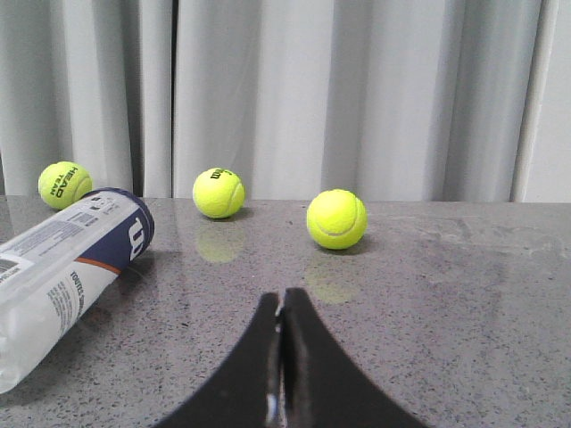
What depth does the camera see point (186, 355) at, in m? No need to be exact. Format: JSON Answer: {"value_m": 0.30}
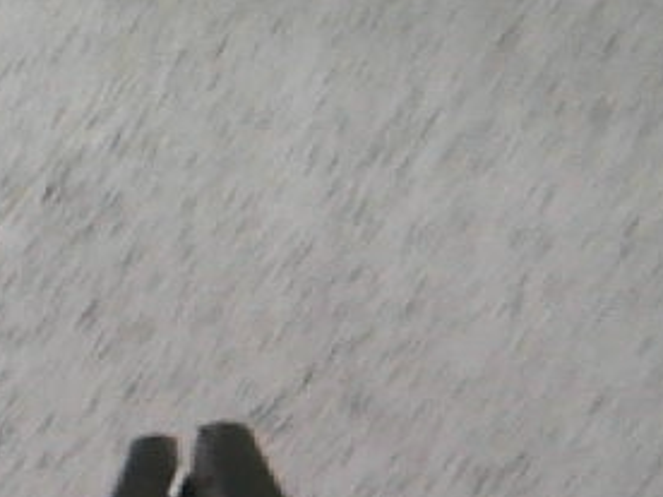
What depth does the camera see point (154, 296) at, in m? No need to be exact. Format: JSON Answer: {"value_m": 0.28}
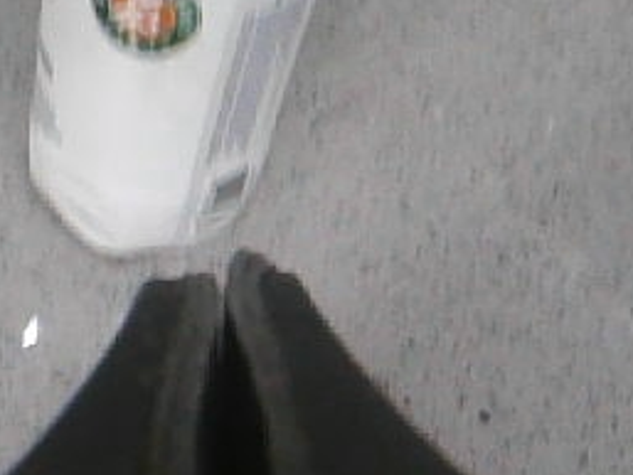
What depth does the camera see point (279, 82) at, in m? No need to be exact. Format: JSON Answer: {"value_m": 0.32}
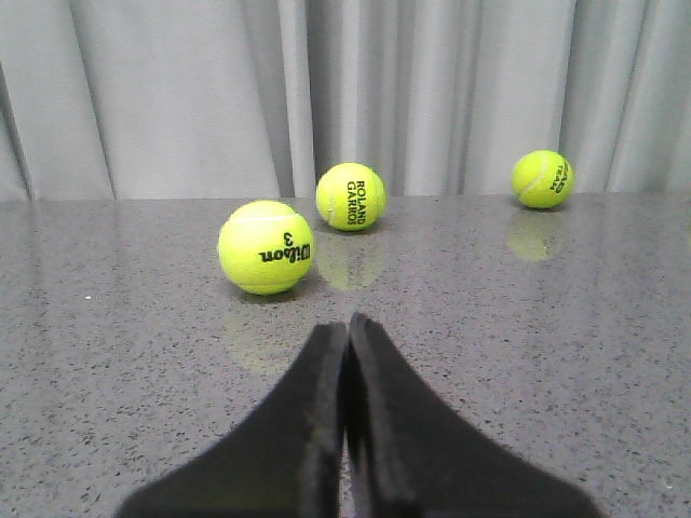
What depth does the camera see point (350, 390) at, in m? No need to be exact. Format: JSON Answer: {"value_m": 0.11}
